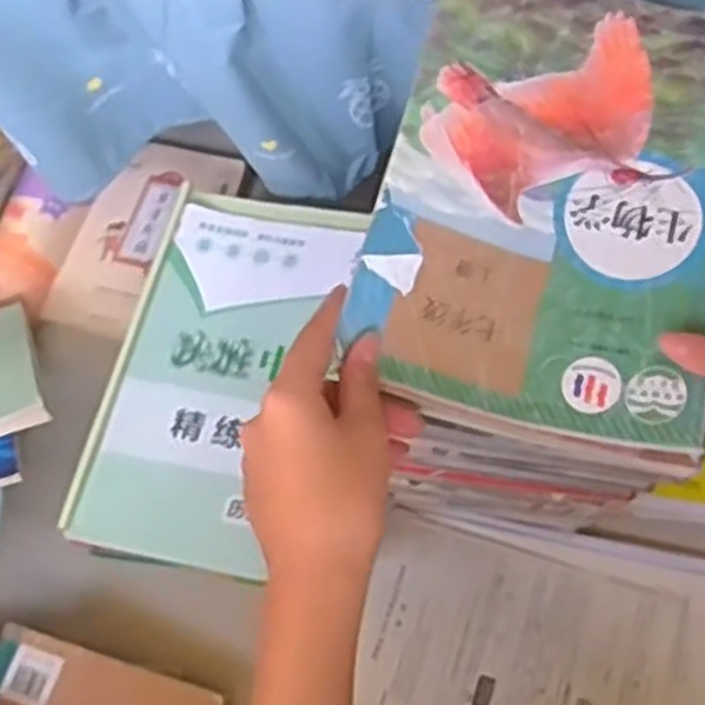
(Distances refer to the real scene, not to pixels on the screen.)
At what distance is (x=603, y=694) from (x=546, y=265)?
0.429 m

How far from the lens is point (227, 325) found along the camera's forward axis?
79.1 centimetres

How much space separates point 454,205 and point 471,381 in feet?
0.299

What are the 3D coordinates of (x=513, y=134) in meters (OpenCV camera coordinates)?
(0.086, -0.115, 0.484)

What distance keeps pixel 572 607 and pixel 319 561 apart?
47.0 cm

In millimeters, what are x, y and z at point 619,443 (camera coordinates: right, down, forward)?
(127, 43, 430)

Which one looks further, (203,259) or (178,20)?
(203,259)

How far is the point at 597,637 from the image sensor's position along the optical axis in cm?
75.5

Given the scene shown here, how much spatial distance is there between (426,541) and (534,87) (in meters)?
0.423

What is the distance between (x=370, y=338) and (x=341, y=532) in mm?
105

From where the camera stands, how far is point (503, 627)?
775 millimetres

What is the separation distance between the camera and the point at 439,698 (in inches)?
29.95

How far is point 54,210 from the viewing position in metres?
0.970

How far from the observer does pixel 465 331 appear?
45.5 centimetres

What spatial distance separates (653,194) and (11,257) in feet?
2.220

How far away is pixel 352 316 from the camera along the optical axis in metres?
0.443

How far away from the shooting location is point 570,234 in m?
0.475

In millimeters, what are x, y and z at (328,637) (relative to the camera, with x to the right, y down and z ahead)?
(-7, 104, 352)

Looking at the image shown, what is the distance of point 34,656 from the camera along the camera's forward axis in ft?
2.609
